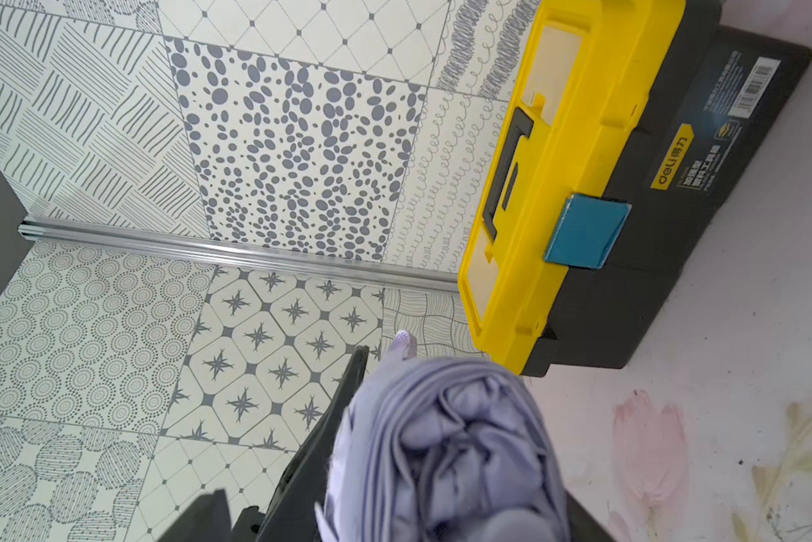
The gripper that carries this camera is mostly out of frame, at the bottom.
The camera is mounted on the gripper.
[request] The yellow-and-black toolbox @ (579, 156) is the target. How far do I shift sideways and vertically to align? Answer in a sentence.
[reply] Adjust 16.9 cm right and 0.3 cm up.
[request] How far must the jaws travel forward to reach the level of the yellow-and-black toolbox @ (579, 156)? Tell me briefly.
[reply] Approximately 30.3 cm.
